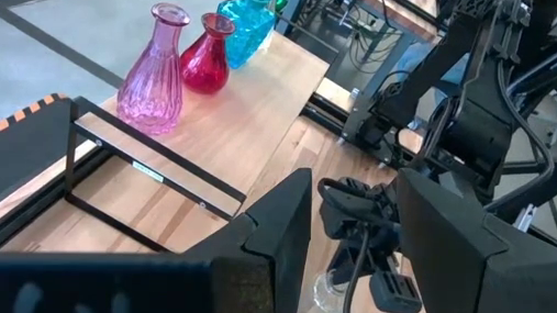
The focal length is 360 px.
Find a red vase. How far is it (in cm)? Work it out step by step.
Position in the image: (204, 68)
Opposite edges: (200, 93), (211, 13)
Span in the image = √((211 - 200)² + (93 - 13)²) = 81 px
Physical span ≈ 10.6 cm
Depth = focal length · physical span / span in the image = 360 · 10.6 / 81 = 47.1 cm
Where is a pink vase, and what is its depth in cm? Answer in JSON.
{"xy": [151, 88], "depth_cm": 38.2}
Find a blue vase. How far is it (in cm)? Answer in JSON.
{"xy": [245, 9], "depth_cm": 50.3}
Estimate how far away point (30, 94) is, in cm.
146.3
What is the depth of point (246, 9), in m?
0.503
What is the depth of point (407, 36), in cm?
168.1
